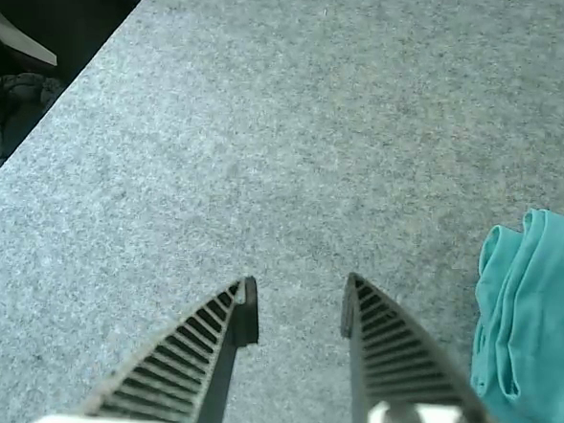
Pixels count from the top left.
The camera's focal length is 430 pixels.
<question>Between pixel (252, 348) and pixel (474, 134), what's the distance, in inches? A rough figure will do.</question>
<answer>Around 9 inches, point to point.</answer>
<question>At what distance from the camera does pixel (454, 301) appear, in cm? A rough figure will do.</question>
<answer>It's 30 centimetres away.</answer>
